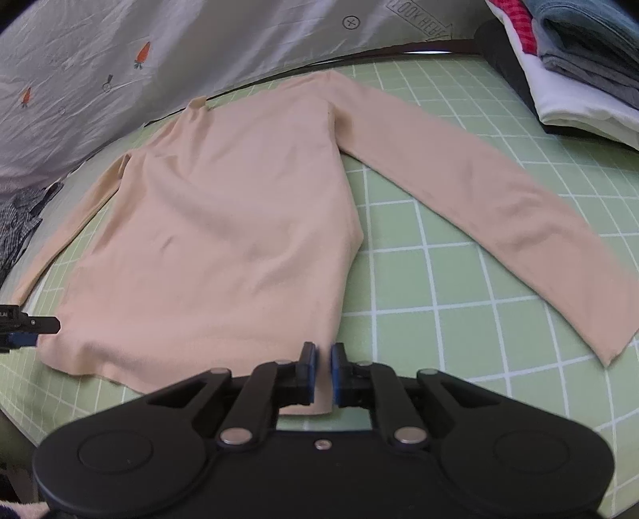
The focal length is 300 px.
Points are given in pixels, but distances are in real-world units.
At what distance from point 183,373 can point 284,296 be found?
0.272 feet

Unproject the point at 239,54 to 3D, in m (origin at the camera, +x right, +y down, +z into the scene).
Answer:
(-0.168, -0.425, 0.435)

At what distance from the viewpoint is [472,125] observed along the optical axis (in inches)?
10.42

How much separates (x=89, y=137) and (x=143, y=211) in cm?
56.6

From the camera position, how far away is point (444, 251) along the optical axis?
0.19 meters

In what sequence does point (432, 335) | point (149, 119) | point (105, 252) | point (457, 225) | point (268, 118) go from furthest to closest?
point (149, 119) → point (268, 118) → point (105, 252) → point (457, 225) → point (432, 335)

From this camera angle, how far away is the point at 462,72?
14.06 inches

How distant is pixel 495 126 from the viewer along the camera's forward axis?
0.848 ft

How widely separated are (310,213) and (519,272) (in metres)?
0.15

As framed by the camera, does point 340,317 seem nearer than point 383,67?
Yes

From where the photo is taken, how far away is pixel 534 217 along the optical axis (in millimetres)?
183

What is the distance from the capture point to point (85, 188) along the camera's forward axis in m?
0.45

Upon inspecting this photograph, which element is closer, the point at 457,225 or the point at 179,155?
the point at 457,225

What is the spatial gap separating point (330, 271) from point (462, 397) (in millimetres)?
126

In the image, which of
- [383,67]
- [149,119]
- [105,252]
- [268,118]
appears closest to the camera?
[105,252]

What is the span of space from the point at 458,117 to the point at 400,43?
9.94 inches

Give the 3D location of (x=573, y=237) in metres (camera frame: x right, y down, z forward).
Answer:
(0.184, -0.030, 0.165)

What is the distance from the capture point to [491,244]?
0.589 ft

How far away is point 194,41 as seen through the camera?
1.298 ft

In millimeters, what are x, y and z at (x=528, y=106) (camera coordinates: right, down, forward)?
(256, -217, 267)

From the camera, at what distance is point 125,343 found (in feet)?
0.64

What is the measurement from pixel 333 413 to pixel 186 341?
11.4cm

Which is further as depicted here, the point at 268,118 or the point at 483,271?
the point at 268,118
